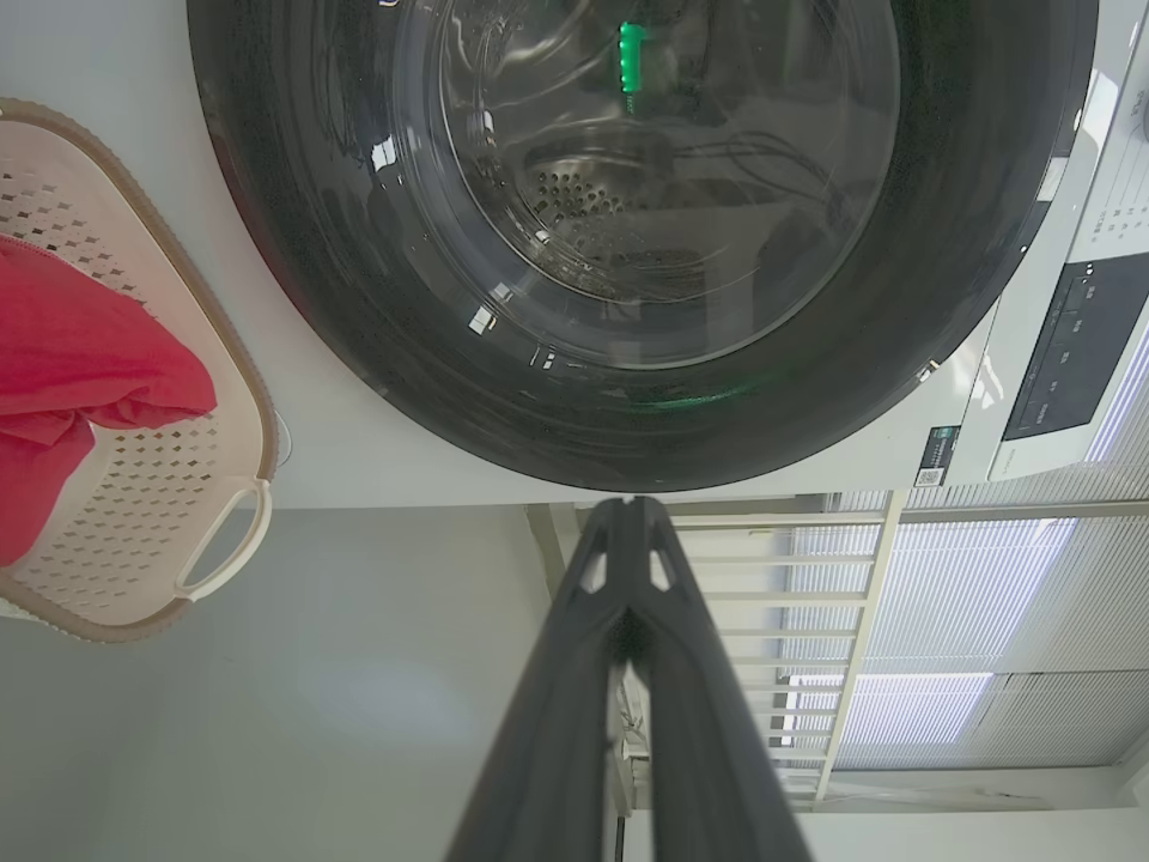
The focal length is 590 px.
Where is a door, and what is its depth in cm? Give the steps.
Position in the image: (936, 301)
Edge pixels: (256, 246), (1023, 246)
Span in pixels = 1023 - 256 = 767 px
True span ≈ 47.9 cm
Distance from the camera = focal length × true span / span in pixels = 590 × 47.9 / 767 = 36.8 cm
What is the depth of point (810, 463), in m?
0.52
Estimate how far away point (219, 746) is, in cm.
59.5
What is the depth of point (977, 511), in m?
1.78
